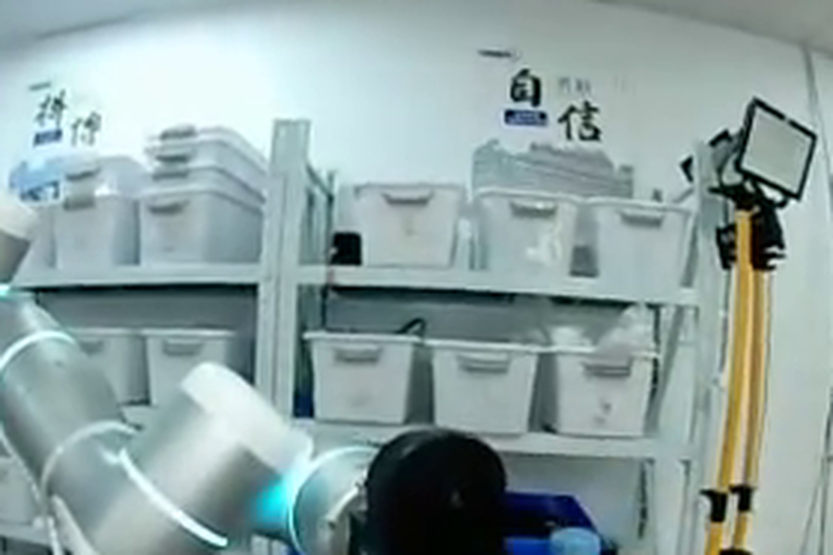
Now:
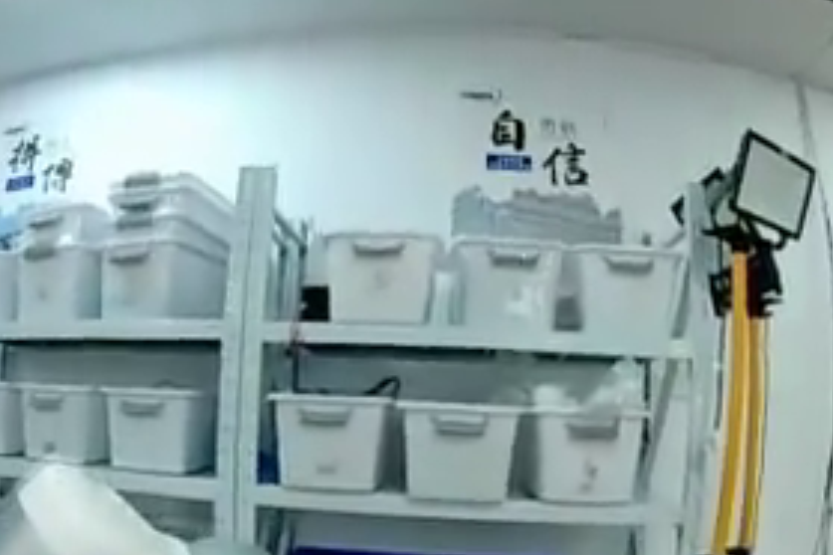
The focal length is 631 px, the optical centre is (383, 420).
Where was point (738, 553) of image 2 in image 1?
[742, 490]
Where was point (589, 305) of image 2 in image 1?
[603, 254]
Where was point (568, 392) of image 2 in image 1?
[584, 333]
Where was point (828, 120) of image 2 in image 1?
out of view
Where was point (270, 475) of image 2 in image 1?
[305, 409]
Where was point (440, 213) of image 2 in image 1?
[461, 165]
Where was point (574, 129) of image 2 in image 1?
[589, 88]
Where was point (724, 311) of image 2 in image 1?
[729, 264]
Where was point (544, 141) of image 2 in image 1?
[560, 99]
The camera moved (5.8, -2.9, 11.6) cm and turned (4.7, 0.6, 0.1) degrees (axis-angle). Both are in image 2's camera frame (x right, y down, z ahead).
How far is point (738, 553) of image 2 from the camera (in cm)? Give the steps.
In image 1: (742, 490)
Lens distortion: too large to triangulate
Estimated depth ≈ 153.1 cm
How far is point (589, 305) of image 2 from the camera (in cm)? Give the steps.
In image 1: (603, 254)
Lens distortion: too large to triangulate
Estimated depth ≈ 152.4 cm
